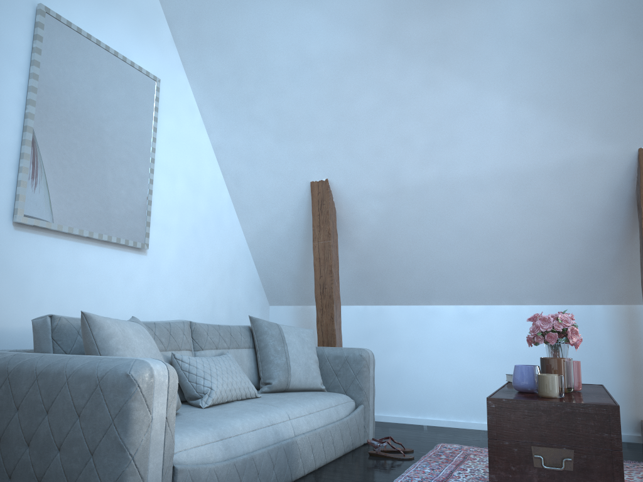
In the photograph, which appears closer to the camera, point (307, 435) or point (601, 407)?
point (601, 407)

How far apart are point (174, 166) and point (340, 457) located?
2.26 metres

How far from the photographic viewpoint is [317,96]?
3921mm

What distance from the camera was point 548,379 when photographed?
205 centimetres

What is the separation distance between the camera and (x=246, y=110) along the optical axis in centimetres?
416

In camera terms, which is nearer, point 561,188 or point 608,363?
point 561,188

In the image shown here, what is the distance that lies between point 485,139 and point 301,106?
131 centimetres

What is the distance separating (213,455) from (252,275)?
2.84 metres

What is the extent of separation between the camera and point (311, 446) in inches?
112

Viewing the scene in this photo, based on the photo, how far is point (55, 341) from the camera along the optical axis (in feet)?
7.41

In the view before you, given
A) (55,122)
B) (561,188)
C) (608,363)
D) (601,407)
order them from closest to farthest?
(601,407)
(55,122)
(561,188)
(608,363)

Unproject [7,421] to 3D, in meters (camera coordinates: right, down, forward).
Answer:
(-1.05, 0.60, 1.87)

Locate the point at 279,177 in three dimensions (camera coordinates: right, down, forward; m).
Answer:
(-0.33, -0.50, 4.39)

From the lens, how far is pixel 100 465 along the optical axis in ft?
5.55

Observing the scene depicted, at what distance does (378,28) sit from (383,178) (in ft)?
3.46

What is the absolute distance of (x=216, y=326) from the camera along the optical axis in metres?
3.33

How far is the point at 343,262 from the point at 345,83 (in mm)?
1506

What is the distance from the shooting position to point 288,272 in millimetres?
4879

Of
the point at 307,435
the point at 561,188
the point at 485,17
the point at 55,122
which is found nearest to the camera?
the point at 307,435

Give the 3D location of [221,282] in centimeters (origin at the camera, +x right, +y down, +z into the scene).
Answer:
(-80, 33, 447)

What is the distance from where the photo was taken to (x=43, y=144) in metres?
2.93

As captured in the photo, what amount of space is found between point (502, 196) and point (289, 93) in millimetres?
1664
